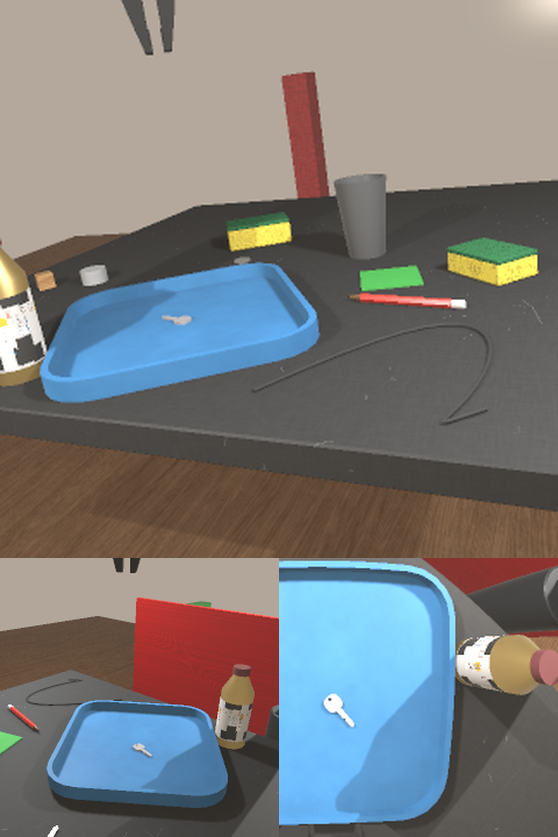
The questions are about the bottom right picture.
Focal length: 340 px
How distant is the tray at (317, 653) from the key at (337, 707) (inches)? About 2.5 inches.
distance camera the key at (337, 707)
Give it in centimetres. It's roughly 36.8 centimetres from the lens.
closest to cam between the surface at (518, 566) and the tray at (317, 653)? Should be the tray at (317, 653).
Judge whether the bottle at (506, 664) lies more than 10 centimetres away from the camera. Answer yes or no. Yes
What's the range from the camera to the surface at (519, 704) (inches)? I'd estimate 18.1 inches.
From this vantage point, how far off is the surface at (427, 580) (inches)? 15.0 inches, roughly.
